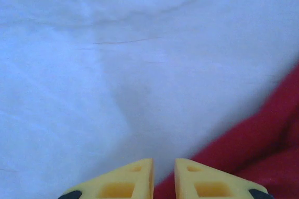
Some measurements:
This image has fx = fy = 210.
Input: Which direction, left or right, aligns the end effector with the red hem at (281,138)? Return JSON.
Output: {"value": "right"}
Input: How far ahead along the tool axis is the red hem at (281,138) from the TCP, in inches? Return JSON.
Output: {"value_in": 1.2}
